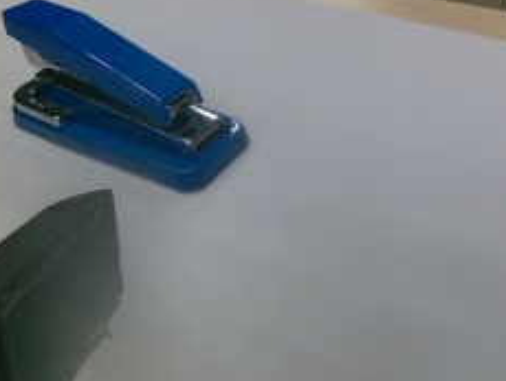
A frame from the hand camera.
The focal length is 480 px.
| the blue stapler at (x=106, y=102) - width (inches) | 2.3 |
